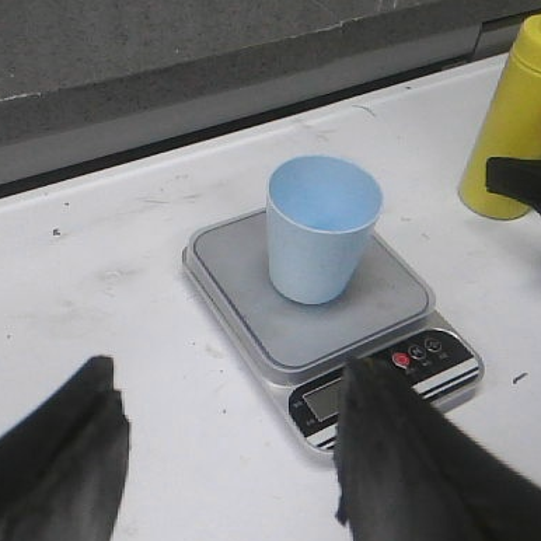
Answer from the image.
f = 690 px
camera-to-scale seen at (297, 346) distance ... 45 centimetres
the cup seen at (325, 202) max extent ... 10 centimetres
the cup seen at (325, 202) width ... 7 centimetres
